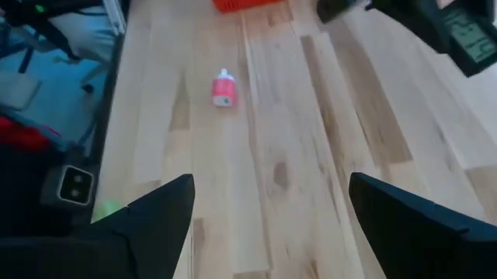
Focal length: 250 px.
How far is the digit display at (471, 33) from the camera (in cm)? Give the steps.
Actual size ≈ 2.1 cm
Edges: (460, 44), (479, 26)
Apparent size = √((479 - 460)² + (44 - 26)²) = 26 px
Depth = focal length · actual size / apparent size = 250 · 2.1 / 26 = 20.2 cm
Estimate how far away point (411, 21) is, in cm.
20.9
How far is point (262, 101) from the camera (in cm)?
36.0
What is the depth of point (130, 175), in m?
0.343
